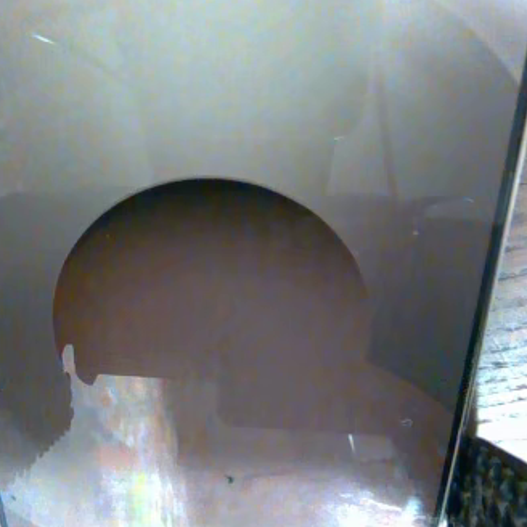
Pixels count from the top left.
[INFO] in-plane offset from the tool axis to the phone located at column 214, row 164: Right by 2 millimetres and up by 56 millimetres
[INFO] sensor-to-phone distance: 66 millimetres
